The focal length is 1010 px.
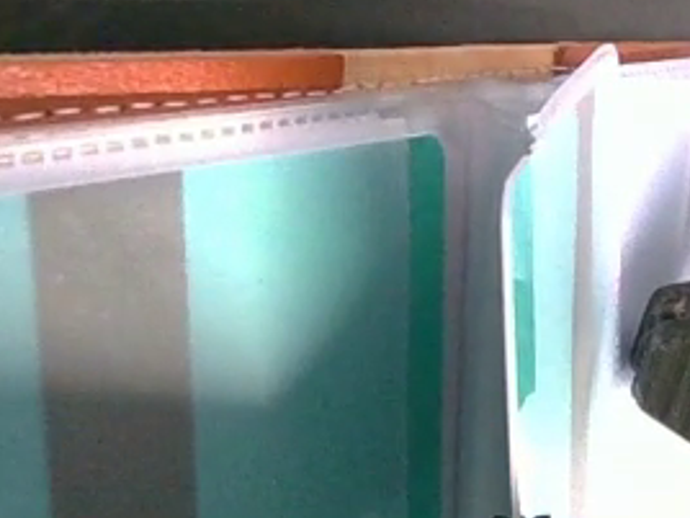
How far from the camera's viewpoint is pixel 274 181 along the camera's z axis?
0.084 m

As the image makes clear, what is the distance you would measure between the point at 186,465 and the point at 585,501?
7.4 cm

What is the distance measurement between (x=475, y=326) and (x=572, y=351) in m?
0.031

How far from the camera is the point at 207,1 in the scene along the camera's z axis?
90 millimetres

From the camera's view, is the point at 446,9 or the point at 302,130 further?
the point at 446,9

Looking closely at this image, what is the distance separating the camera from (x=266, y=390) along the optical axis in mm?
87

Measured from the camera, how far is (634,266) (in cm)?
13.9

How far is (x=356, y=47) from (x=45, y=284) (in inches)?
1.75

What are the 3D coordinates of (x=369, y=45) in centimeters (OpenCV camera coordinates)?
(0.3, -2.2, 10.5)

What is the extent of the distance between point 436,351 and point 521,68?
0.037 m

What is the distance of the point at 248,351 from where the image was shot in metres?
0.085

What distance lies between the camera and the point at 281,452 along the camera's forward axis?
90 mm

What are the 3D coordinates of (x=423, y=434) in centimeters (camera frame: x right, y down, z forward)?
(0.8, 1.8, 10.4)

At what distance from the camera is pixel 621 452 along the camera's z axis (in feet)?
0.476

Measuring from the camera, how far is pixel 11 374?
7.1 centimetres

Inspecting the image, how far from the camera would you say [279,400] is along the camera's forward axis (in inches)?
3.49

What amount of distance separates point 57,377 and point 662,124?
96 mm

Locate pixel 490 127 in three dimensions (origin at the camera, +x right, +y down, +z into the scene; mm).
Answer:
(15, -13, 100)
